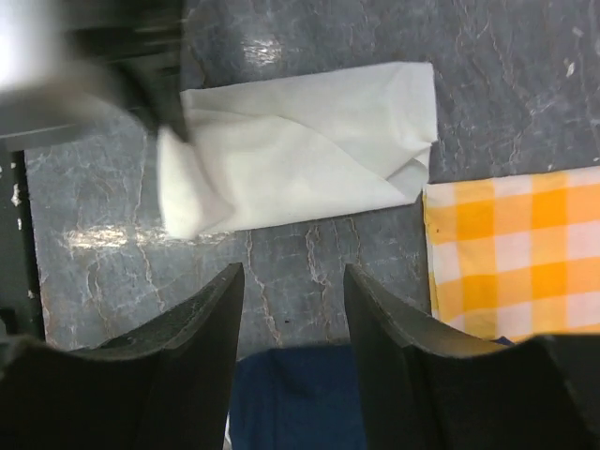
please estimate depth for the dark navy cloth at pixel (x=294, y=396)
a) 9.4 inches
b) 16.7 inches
a
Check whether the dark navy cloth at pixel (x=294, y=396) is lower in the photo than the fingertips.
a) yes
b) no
a
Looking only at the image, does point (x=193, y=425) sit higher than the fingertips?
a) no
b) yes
a
